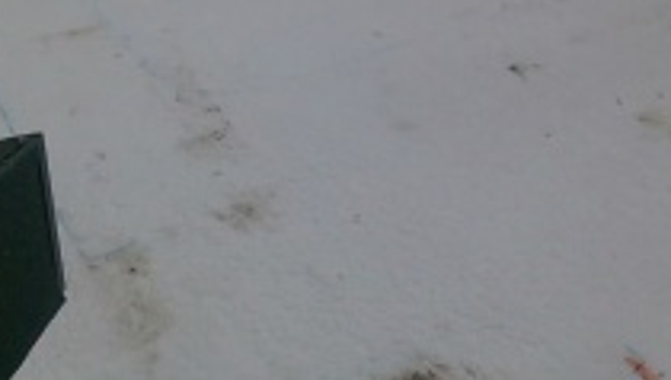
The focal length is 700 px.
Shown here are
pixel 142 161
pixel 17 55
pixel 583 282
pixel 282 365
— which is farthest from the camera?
pixel 17 55

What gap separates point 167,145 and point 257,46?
0.235 ft

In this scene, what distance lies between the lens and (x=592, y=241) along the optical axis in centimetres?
19.1

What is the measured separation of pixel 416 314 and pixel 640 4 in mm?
221

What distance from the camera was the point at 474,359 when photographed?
160mm

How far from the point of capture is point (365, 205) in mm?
200

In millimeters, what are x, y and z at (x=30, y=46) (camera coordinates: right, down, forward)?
(-122, -58, 272)

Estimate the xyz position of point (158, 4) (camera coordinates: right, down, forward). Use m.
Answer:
(-0.079, -0.083, 0.305)

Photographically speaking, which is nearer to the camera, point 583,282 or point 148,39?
point 583,282

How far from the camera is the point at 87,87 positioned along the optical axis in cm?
24.7

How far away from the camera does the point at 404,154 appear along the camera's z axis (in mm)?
220

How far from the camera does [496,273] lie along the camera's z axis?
181 mm

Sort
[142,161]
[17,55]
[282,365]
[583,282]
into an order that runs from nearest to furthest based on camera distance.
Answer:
[282,365], [583,282], [142,161], [17,55]

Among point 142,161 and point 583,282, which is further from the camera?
point 142,161

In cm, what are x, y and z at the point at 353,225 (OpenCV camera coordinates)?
(0.5, 1.0, 19.4)

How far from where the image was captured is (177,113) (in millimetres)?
236

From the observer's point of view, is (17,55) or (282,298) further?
(17,55)

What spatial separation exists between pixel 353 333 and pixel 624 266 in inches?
2.97

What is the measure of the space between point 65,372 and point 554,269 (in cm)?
12.1

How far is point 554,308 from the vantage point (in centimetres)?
17.2

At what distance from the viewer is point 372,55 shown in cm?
27.0

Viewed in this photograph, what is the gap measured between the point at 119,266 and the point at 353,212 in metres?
0.065
